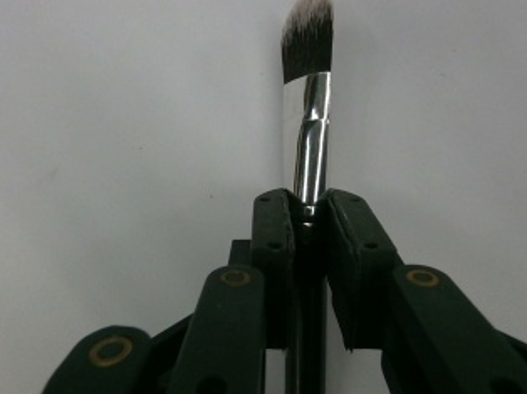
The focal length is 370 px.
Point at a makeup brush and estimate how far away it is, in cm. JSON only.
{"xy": [306, 44], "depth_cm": 8.3}
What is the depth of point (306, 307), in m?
0.085
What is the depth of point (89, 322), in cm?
11.7
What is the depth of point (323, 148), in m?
0.084
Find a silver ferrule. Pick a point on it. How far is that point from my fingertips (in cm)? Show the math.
Where the fingertips would meet: at (303, 218), depth ≈ 11.2 cm
Silver ferrule: at (306, 94), depth ≈ 8.5 cm
Forward = object depth − fingertip depth = 8.5 − 11.2 = -2.7 cm
Right of the fingertips ≈ -0.1 cm
Down from the fingertips ≈ -3.0 cm
Distance = √(forward² + right² + down²) = √((-2.7)² + (-0.1)² + (-3.0)²) = 4.0 cm
